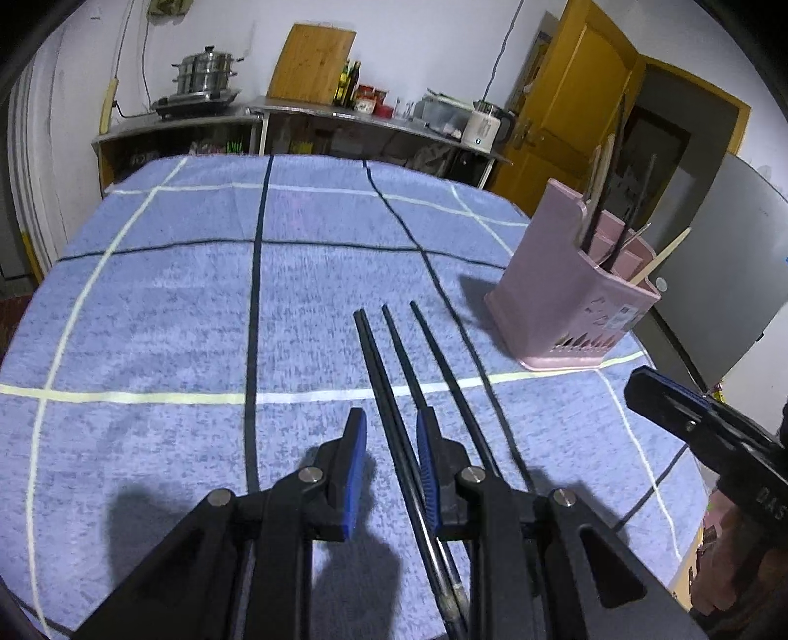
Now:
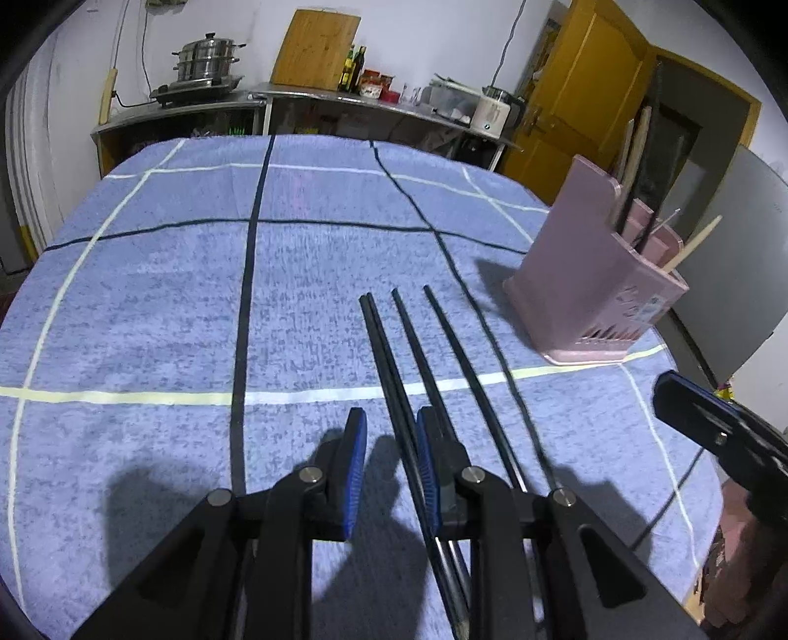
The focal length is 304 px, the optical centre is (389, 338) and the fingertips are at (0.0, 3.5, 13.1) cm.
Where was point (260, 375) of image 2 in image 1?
[268, 379]
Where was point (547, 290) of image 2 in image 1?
[523, 303]
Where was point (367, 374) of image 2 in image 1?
[360, 378]
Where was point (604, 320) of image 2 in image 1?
[575, 329]
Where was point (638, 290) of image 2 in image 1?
[606, 301]
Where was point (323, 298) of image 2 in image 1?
[322, 313]
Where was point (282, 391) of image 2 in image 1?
[288, 392]
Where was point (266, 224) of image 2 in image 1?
[269, 245]
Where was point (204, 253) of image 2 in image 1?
[214, 271]
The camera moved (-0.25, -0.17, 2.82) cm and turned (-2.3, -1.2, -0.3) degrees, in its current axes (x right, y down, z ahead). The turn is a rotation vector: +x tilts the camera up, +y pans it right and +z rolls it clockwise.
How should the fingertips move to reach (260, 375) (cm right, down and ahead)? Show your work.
In image 1: (268, 379)
Lens distortion: small
Corrected for the turn = (268, 379) rotated by (2.3, 1.2, 0.3) degrees = (276, 366)
Parallax in x = 276 - 260 = 16 px
Pixels from centre = 276 - 389 = -113 px
Depth = (focal length · move right - pixels from centre · move ahead) / parallax = (304 · (-0.25) - (-113) · 2.82) / 16 = (-76 - (-318.66)) / 16 = 242.66 / 16 = 15.2 cm
Right of the camera ≈ -6.9 cm
Down from the camera ≈ 2.0 cm
Offset = (right, down, depth) - fingertips = (-6.9, 2.0, 15.2) - (0.0, 3.5, 13.1) = (-6.9, -1.5, 2.1) cm
Would closing now pinch that exact spot? no
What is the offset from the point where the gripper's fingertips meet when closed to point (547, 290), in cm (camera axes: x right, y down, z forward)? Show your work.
In image 1: (523, 303)
Lens distortion: too large to triangulate
Estimated depth ≈ 21.1 cm
Right of the camera ≈ 12.3 cm
Down from the camera ≈ -3.7 cm
Offset = (right, down, depth) - fingertips = (12.3, -3.7, 21.1) - (0.0, 3.5, 13.1) = (12.3, -7.2, 8.0) cm
Would closing now pinch that exact spot? no
